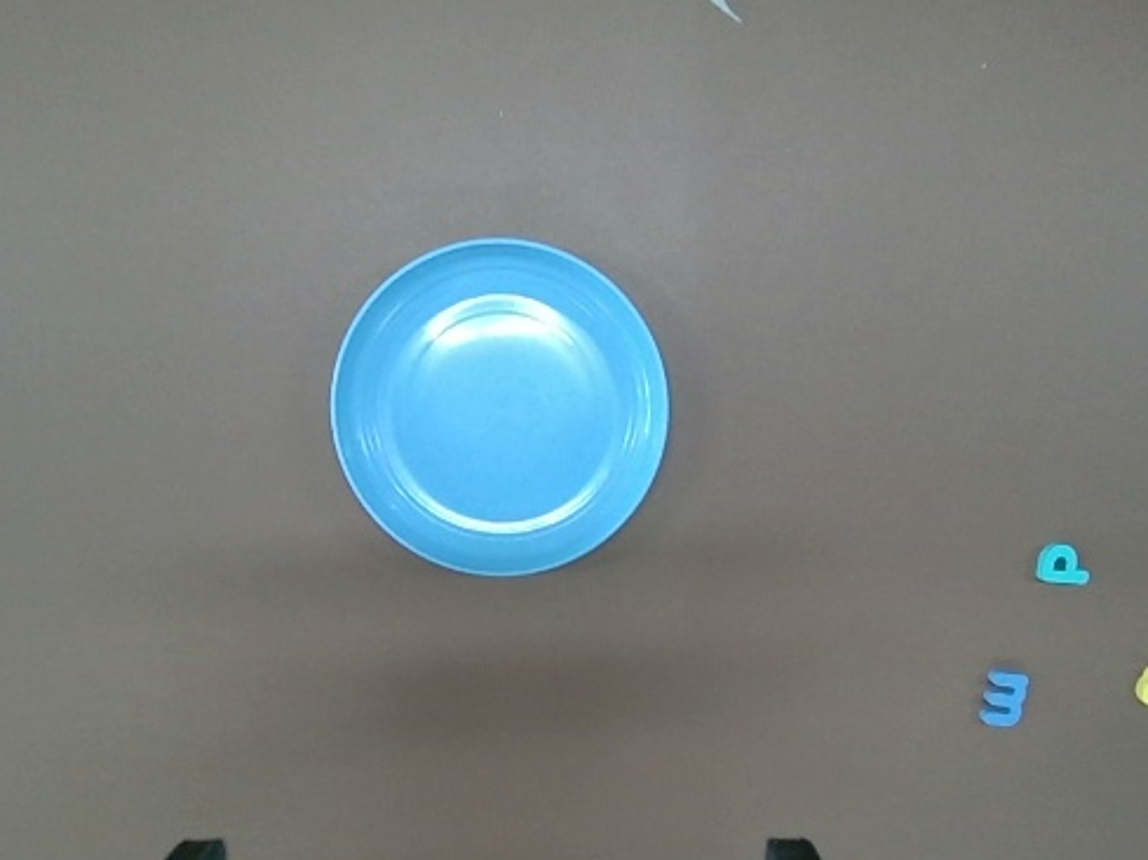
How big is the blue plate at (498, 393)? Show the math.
Real size ≈ 19.6 cm
Edge pixels: (380, 288), (618, 526)
Apparent size = √((618 − 380)² + (526 − 288)²) = 337 px
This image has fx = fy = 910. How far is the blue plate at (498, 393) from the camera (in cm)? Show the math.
Distance = focal length × real size / apparent size = 910 × 19.6 / 337 = 52.9 cm
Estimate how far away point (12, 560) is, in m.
0.564
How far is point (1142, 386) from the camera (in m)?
0.567
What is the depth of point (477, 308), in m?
0.543
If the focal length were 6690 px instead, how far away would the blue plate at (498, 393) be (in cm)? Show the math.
Distance = focal length × real size / apparent size = 6690 × 19.6 / 337 = 389.1 cm
